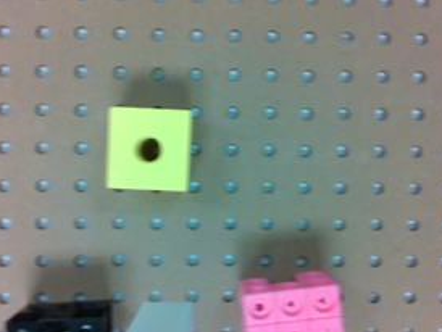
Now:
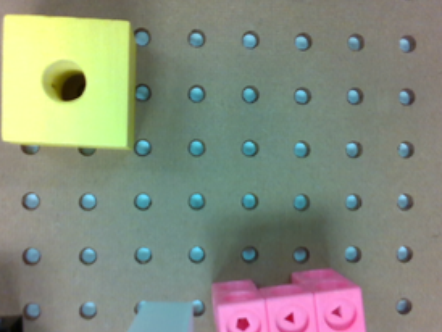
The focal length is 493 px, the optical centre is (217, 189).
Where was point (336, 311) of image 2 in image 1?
[321, 300]
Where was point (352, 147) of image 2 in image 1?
[339, 186]
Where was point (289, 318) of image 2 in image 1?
[290, 304]
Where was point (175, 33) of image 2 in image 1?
[216, 108]
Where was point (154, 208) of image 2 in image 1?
[200, 228]
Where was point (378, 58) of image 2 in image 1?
[359, 124]
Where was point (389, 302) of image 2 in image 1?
[363, 294]
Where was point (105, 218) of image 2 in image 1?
[168, 234]
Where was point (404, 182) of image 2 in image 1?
[376, 211]
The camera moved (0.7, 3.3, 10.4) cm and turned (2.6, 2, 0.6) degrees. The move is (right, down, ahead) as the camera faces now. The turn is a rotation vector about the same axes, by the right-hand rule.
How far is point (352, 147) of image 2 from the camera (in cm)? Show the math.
Same point in image 1: (339, 186)
Lens distortion: small
Corrected for the turn = (339, 186) rotated by (-2.6, -2, -0.6) degrees = (321, 207)
Shift in y = 207 - 147 = 60 px
Pixels from centre = 207 - 189 = 18 px
Depth = (focal length · move down - pixels from centre · move ahead) / shift = (493 · 3.3 - 18 · 10.4) / 60 = (1626.9 - 187.2) / 60 = 1439.7 / 60 = 24.0 cm
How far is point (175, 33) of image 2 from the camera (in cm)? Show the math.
Same point in image 1: (216, 108)
Lens distortion: small
Corrected for the turn = (216, 108) rotated by (-2.6, -2, -0.6) degrees = (198, 131)
Shift in y = 131 - 33 = 98 px
Pixels from centre = 131 - 189 = -58 px
Depth = (focal length · move down - pixels from centre · move ahead) / shift = (493 · 3.3 - (-58) · 10.4) / 98 = (1626.9 - (-603.2)) / 98 = 2230.1 / 98 = 22.8 cm
